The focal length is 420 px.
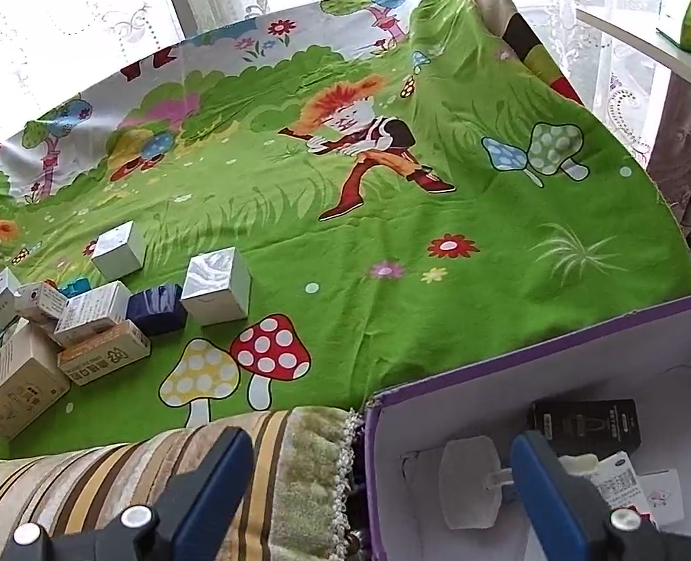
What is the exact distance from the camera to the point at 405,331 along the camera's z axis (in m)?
0.26

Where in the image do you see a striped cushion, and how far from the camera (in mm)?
(104, 510), 144 mm

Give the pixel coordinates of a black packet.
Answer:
[583,421]

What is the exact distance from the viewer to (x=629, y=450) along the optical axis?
0.23 meters

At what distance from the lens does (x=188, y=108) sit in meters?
0.58

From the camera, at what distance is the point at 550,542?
71 millimetres

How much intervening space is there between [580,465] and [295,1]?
72.9 centimetres

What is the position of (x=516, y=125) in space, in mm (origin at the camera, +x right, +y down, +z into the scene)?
(156, -148, 353)

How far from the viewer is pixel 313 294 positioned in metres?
0.30

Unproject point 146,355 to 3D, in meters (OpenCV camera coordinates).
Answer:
(-0.156, 0.054, 0.298)

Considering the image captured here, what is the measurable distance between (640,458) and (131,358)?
40.9 cm

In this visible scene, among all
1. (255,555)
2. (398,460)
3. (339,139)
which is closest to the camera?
(255,555)

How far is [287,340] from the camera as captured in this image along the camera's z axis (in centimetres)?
27.9

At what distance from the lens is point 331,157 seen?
0.43 metres

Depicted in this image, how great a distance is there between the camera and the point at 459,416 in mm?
260

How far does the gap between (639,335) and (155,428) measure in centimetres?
33.4

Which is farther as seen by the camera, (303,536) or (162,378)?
(162,378)

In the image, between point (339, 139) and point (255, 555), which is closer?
point (255, 555)

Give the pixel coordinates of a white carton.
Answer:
(624, 483)

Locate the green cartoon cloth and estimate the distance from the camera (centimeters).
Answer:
(446,222), 32.2 centimeters

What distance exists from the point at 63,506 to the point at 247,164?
398mm
